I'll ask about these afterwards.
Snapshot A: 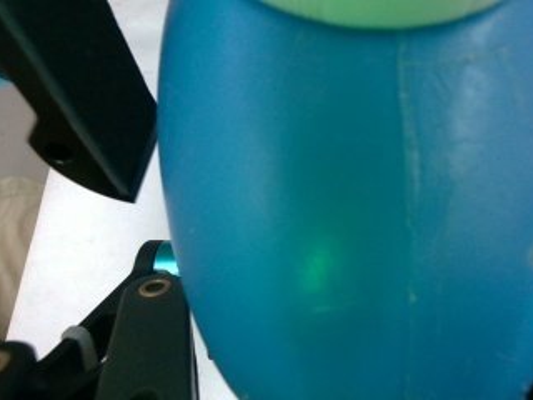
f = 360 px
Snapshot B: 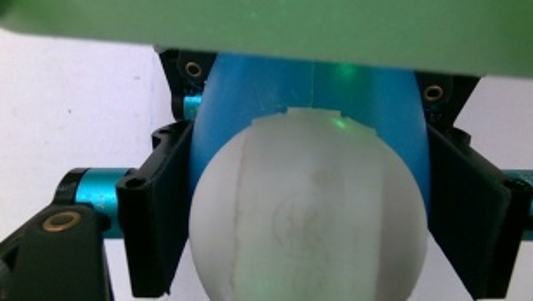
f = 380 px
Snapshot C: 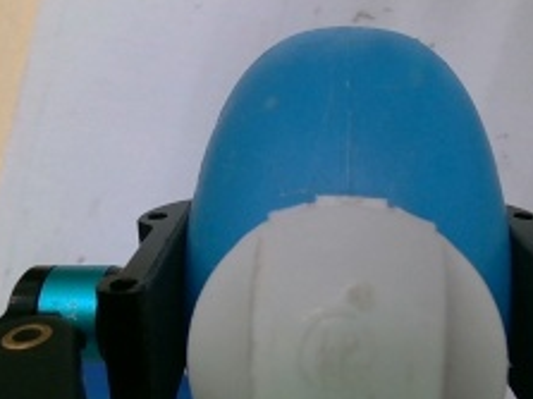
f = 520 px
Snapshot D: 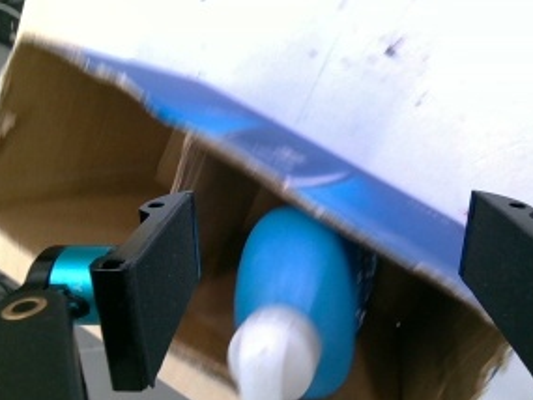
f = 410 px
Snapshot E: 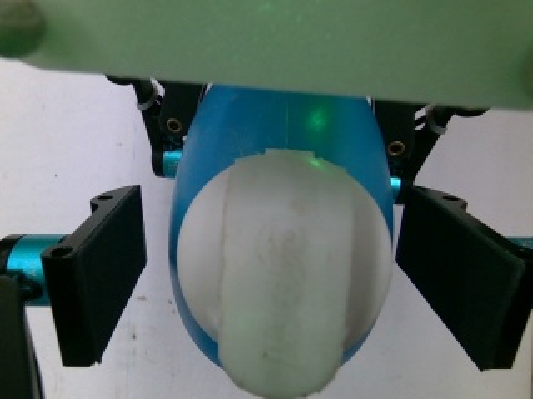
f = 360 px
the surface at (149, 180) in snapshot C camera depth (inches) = 16
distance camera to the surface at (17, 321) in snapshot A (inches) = 9
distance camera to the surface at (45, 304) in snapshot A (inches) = 9
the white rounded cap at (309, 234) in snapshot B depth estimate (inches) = 2
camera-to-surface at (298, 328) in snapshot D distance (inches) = 6
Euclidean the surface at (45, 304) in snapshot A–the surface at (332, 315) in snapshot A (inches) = 9
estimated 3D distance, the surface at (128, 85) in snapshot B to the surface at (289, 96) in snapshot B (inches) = 9
